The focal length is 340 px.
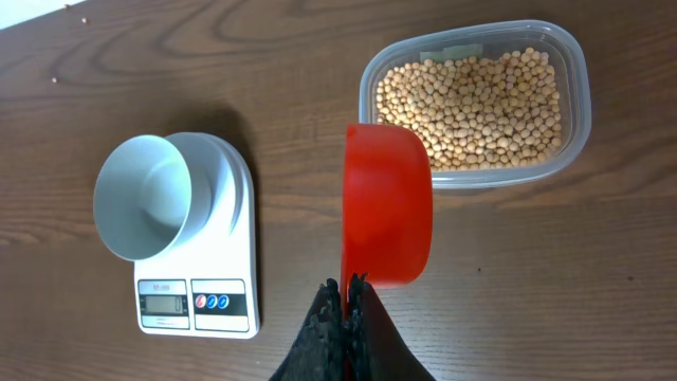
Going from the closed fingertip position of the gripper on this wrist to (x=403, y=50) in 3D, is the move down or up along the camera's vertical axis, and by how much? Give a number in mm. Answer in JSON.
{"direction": "up", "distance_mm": 146}

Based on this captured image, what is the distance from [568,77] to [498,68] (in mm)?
49

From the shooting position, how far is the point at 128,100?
455 millimetres

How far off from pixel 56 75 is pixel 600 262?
70.8 cm

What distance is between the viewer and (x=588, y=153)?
288mm

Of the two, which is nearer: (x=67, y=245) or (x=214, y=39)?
(x=214, y=39)

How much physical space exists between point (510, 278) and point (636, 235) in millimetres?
101

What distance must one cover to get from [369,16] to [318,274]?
27.5cm

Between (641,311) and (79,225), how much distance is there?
2.014ft

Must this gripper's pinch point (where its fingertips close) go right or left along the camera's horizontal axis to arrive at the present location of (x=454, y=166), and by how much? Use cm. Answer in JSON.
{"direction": "right", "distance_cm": 9.4}

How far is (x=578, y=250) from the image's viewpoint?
0.282m

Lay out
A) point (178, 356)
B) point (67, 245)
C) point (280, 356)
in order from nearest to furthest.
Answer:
1. point (280, 356)
2. point (178, 356)
3. point (67, 245)

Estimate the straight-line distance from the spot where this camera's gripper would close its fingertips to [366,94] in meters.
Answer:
0.215

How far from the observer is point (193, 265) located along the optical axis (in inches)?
14.46

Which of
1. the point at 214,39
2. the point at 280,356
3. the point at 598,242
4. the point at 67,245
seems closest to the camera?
the point at 598,242

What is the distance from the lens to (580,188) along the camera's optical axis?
0.287m

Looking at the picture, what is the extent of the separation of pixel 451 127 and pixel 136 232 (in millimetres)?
325

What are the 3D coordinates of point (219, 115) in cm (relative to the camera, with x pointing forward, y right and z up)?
(40.7, -13.7, 8.6)

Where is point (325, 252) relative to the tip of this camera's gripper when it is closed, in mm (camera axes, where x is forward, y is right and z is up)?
(254, -10, -30)

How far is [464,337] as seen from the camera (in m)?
0.301

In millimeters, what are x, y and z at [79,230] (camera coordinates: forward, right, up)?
(456, -342, -56)

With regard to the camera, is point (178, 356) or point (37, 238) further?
point (37, 238)

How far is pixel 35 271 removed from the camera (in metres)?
0.473

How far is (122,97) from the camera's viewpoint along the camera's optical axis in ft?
1.505

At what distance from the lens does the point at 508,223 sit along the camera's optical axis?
301 millimetres

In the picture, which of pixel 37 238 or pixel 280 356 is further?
pixel 37 238

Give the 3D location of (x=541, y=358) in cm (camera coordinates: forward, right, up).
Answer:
(28.2, 17.1, -14.1)
